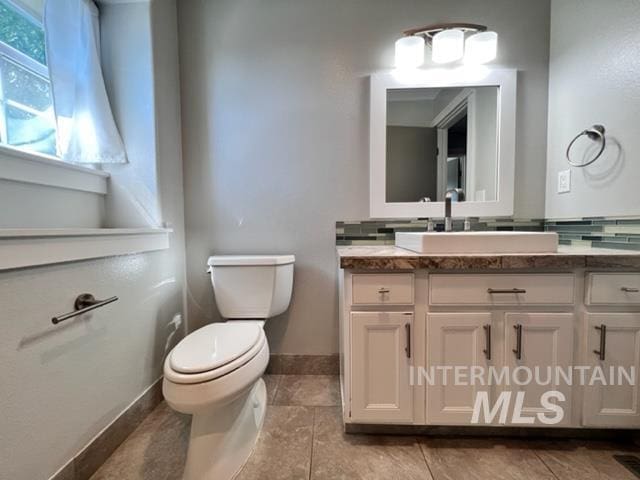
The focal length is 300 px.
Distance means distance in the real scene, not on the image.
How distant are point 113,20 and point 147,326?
1.55 meters

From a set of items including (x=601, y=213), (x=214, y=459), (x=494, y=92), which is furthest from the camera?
(x=494, y=92)

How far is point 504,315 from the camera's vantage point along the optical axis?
1.17 meters

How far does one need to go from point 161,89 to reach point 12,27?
551mm

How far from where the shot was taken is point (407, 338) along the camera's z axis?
1170mm

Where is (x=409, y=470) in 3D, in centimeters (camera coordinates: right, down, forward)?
(33, 86, 111)

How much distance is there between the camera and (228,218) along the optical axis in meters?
1.77

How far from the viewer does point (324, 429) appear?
1.33 metres

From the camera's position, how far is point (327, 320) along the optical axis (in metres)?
1.79

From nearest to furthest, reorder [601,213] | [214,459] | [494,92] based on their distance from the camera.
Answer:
[214,459] < [601,213] < [494,92]

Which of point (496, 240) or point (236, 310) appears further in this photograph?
point (236, 310)

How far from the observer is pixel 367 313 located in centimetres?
118

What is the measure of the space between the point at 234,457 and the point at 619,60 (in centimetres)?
227

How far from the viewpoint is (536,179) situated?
1710mm

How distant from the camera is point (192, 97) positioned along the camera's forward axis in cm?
175

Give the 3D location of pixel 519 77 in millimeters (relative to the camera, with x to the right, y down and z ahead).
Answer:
(1125, -916, 1680)

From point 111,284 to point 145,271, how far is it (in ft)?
0.70

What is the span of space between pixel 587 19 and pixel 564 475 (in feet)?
6.51

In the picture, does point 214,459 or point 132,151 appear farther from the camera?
point 132,151

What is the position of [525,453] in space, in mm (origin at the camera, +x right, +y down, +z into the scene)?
(819, 850, 1187)

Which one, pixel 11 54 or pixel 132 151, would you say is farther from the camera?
pixel 132 151

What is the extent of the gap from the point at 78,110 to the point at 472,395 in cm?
216

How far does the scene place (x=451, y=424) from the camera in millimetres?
1195
